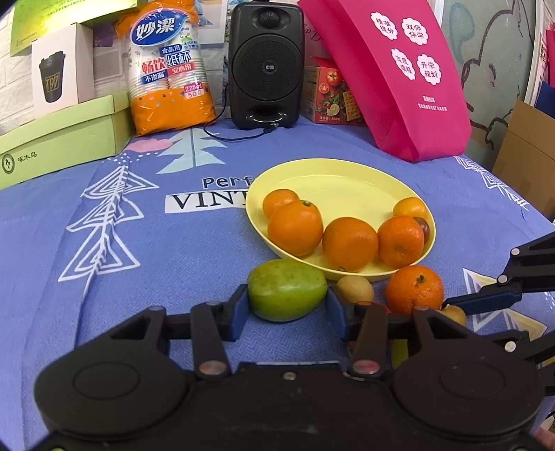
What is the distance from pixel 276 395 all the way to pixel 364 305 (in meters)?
0.07

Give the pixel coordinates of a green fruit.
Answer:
(287, 293)

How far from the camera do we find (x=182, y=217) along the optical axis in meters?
0.23

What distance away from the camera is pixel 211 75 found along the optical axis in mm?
460

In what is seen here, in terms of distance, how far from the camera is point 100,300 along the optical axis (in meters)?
0.15

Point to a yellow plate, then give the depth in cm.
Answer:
(349, 179), 31.0 cm

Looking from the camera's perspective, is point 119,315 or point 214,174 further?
point 214,174

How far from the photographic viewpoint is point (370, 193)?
291 mm

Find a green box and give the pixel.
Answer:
(61, 140)

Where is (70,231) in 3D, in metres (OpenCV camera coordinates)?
(-0.203, 0.006, 0.197)

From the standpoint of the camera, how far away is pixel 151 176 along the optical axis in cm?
29.2

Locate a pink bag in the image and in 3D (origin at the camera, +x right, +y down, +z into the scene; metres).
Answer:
(394, 74), at (0.196, -0.258, 0.357)

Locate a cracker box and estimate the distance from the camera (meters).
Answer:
[331,95], 0.437 meters

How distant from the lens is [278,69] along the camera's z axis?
1.228 feet

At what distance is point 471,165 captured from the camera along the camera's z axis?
41.2 cm

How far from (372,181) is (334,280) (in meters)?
0.17

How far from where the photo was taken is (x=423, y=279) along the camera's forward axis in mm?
147

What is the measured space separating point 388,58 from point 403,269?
39.4 cm

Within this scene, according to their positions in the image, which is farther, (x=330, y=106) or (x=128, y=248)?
(x=330, y=106)

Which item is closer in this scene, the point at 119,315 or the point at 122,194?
the point at 119,315

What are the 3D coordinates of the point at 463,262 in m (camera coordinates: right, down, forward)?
(0.175, 0.034, 0.200)

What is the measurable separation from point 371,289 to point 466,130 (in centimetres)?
53.4

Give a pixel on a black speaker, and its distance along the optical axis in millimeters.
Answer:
(266,63), 365 millimeters
